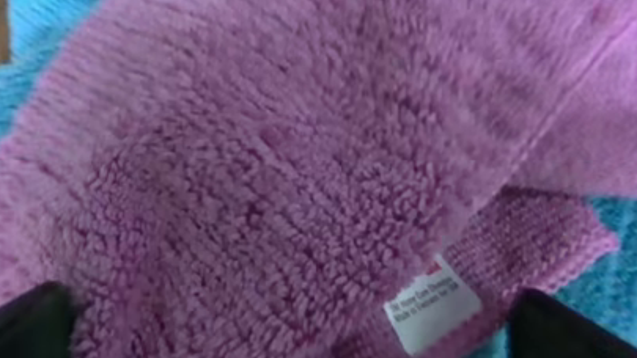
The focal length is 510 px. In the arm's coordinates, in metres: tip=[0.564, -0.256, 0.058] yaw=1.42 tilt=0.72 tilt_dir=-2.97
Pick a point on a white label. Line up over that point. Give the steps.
White label: pixel (436, 303)
Where the gripper would land: (285, 325)
Gap right in the image ≈ 0.028 m
Gap up in the image ≈ 0.005 m
Image right, in the arm's axes = (cos(yaw), sin(yaw)) = (cos(1.42), sin(1.42)) = (0.150, 0.989)
Image up, in the arm's axes = (-sin(yaw), cos(yaw)) = (-0.989, 0.150)
Move = gap right * image right + gap up * image up = 0.028 * (0.150, 0.989) + 0.005 * (-0.989, 0.150) = (-0.001, 0.028) m
New position = tip + move = (0.564, -0.256) + (-0.001, 0.028) = (0.563, -0.228) m
Distance to move = sqrt((-0.001)^2 + 0.028^2) = 0.028 m
Lined up to begin with (within 0.02 m)? 0.028 >= 0.02, so no
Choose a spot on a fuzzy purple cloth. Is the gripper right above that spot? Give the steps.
Fuzzy purple cloth: pixel (316, 109)
Where the gripper would land: (285, 325)
Gap right in the image ≈ 0.008 m
Gap up in the image ≈ 0.040 m
Image right, in the arm's axes = (cos(yaw), sin(yaw)) = (cos(1.42), sin(1.42)) = (0.150, 0.989)
Image up, in the arm's axes = (-sin(yaw), cos(yaw)) = (-0.989, 0.150)
Move = gap right * image right + gap up * image up = 0.008 * (0.150, 0.989) + 0.040 * (-0.989, 0.150) = (-0.038, 0.014) m
New position = tip + move = (0.564, -0.256) + (-0.038, 0.014) = (0.526, -0.242) m
Distance to move = sqrt((-0.038)^2 + 0.014^2) = 0.040 m
Lined up (within 0.02 m)? 0.040 >= 0.02, so no
